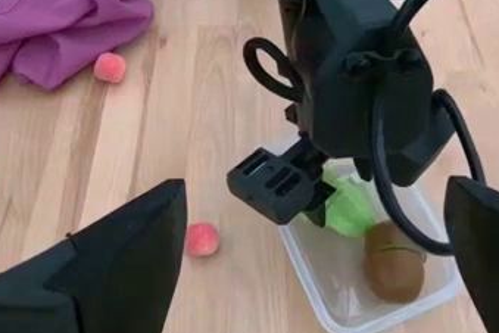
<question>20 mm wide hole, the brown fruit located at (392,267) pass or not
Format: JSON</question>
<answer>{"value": false}</answer>
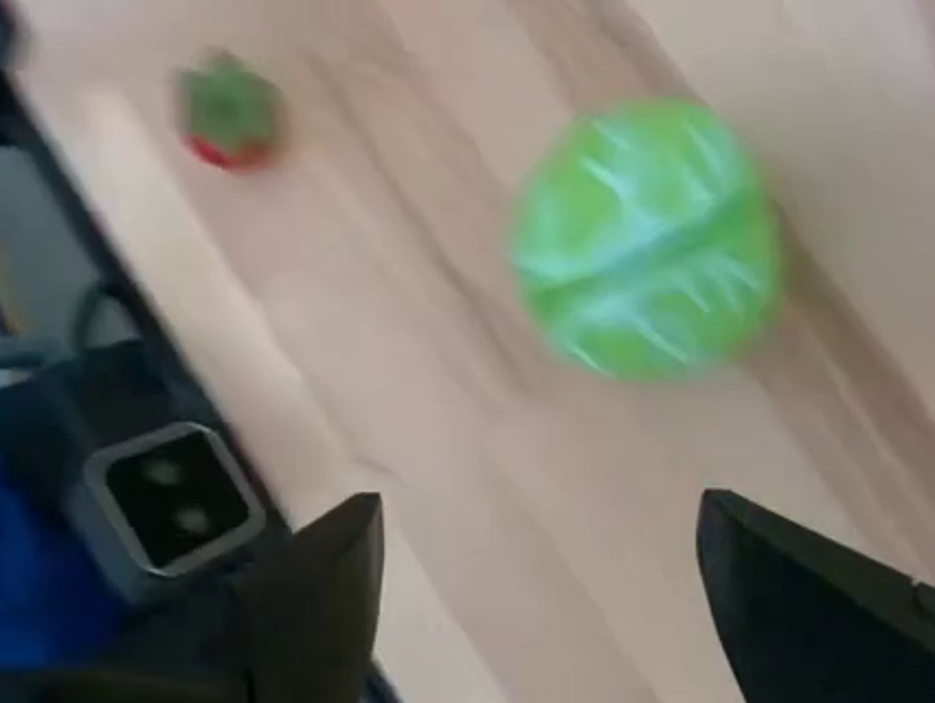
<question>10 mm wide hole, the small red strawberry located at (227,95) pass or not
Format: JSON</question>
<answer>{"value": false}</answer>
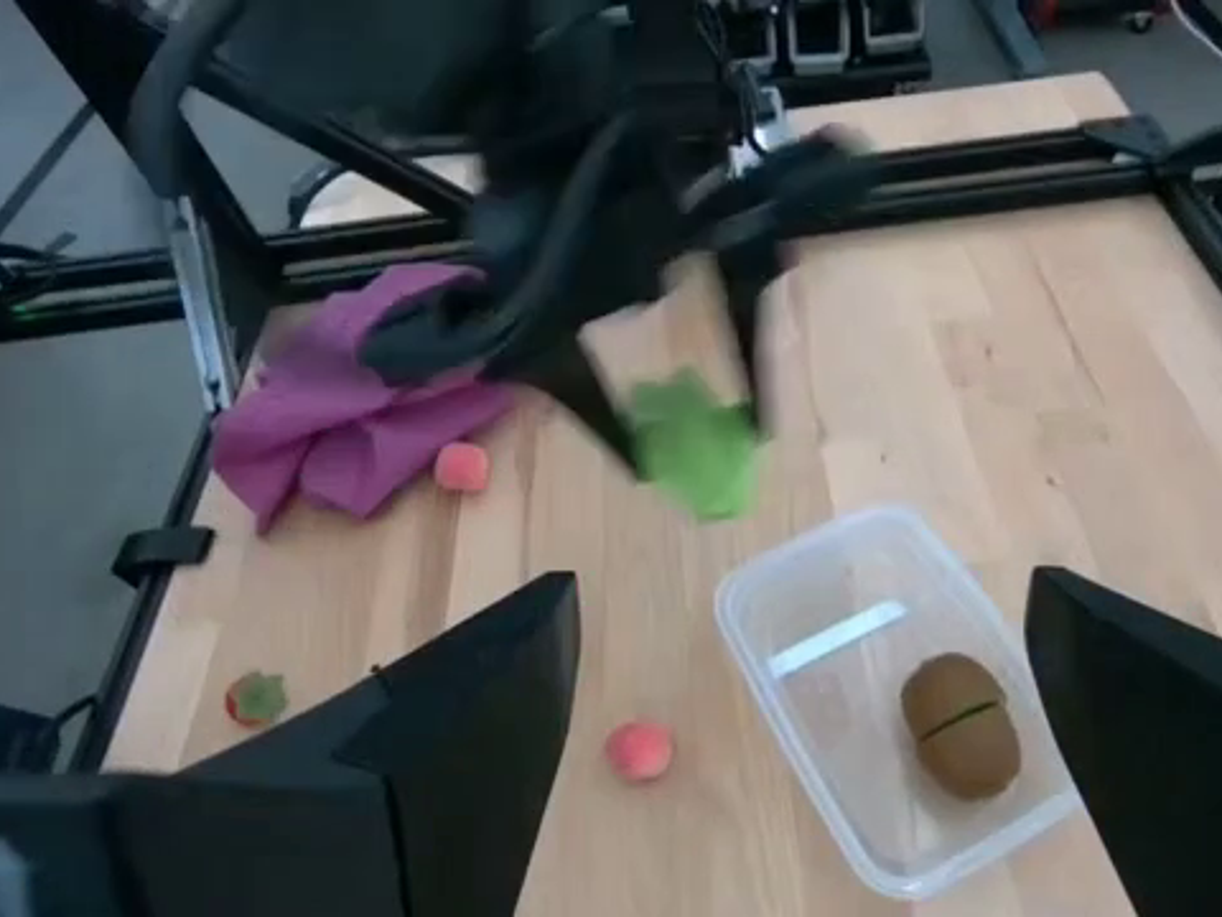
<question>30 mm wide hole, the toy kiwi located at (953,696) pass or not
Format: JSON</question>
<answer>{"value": false}</answer>
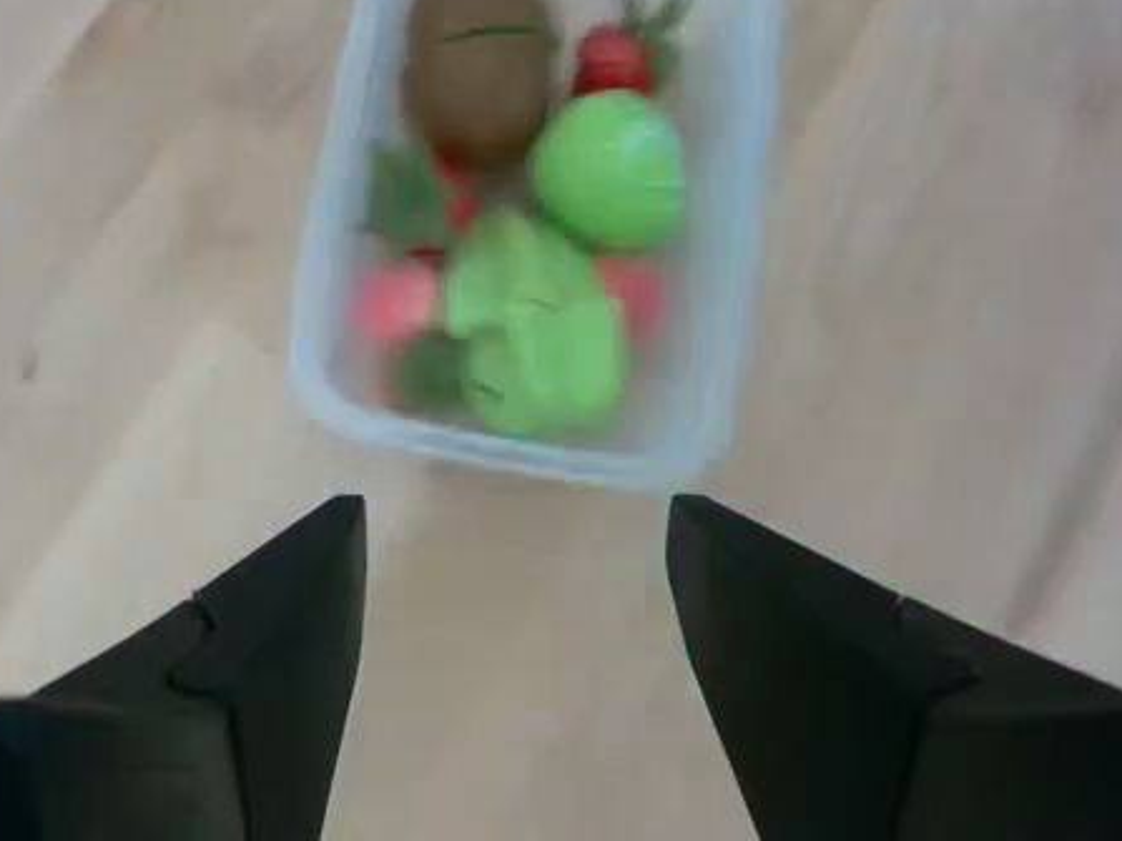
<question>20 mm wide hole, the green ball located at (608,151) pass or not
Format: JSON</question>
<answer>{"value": false}</answer>
